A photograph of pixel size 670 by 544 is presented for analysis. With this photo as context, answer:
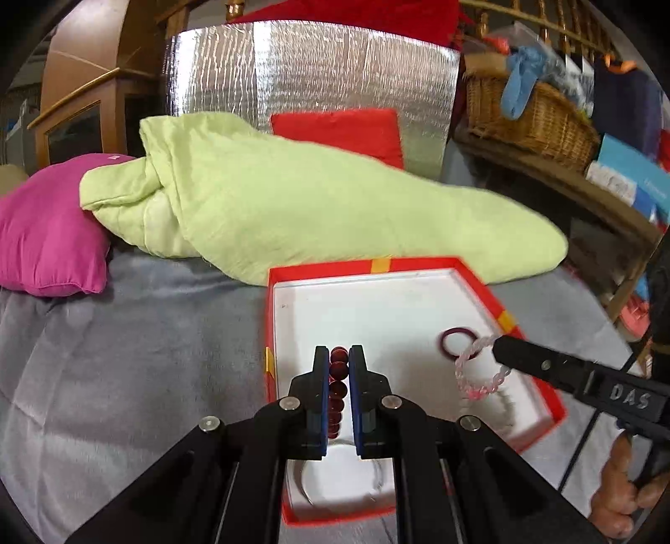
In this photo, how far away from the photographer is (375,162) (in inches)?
13.62

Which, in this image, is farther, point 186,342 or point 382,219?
point 382,219

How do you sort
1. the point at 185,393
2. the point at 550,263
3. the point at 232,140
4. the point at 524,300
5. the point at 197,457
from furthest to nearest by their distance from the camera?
the point at 550,263
the point at 524,300
the point at 232,140
the point at 185,393
the point at 197,457

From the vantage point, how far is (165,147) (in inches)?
9.51

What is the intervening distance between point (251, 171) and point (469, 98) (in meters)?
0.79

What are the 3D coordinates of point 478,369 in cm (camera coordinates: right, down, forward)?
(14.9, 8.6, 22.8)

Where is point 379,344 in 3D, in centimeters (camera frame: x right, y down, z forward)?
(4.6, 5.8, 25.5)

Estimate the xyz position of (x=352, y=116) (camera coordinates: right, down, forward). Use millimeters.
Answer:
(58, -544, 685)

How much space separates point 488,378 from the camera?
218 millimetres

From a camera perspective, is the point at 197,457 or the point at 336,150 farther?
the point at 336,150

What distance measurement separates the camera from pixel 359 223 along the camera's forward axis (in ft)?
0.99

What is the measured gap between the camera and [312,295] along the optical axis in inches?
12.06

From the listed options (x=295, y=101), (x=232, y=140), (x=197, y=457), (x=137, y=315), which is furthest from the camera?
(x=295, y=101)

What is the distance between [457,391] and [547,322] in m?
0.25

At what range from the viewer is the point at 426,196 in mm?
332

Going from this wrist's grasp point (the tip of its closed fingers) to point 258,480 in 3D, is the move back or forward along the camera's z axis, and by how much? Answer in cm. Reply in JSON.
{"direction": "back", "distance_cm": 8.4}

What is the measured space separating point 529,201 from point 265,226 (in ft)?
3.46

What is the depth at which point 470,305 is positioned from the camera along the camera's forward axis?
304 millimetres

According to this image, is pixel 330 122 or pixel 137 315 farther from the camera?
pixel 330 122

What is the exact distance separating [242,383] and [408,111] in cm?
92.9

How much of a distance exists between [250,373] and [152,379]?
0.354ft

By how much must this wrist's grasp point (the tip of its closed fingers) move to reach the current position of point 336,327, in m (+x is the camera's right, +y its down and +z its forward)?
(0.002, 0.007, 0.141)

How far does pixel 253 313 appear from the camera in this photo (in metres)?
0.29

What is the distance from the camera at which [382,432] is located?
0.07 metres

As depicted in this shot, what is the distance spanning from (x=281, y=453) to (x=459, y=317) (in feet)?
0.92

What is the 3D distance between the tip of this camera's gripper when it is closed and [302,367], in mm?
113

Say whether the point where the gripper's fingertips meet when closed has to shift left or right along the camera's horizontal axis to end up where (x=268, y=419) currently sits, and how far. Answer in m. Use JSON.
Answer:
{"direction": "left", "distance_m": 0.021}
